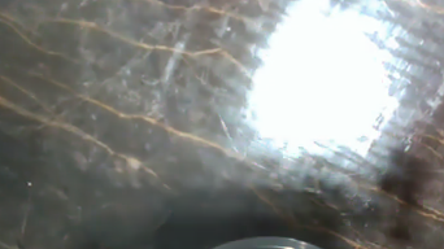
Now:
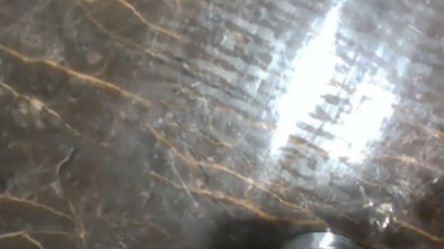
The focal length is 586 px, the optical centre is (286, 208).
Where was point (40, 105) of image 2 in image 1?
[137, 164]
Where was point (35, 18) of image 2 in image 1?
[133, 72]
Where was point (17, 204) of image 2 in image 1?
out of view
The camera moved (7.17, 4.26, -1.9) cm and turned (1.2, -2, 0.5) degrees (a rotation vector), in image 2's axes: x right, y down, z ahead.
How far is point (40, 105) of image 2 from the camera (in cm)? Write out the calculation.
In image 1: (137, 164)
Lens distortion: small
With the camera's turn undone = (137, 164) rotated by (-1.2, 2, -0.5) degrees = (158, 178)
Parallax in x = 158 - 40 = 118 px
Pixels from centre = 158 - 286 = -128 px
Depth = (focal length * move right - pixels from centre * move ahead) / parallax = (586 * 7.17 - (-128) * (-1.9)) / 118 = (4201.62 - 243.2) / 118 = 3958.42 / 118 = 33.5 cm
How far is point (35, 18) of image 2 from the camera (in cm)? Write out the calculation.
In image 1: (133, 72)
Lens distortion: small
With the camera's turn undone = (133, 72) rotated by (-1.2, 2, -0.5) degrees = (154, 87)
Parallax in x = 154 - 35 = 119 px
Pixels from centre = 154 - 286 = -132 px
Depth = (focal length * move right - pixels from centre * move ahead) / parallax = (586 * 7.17 - (-132) * (-1.9)) / 119 = (4201.62 - 250.8) / 119 = 3950.82 / 119 = 33.2 cm
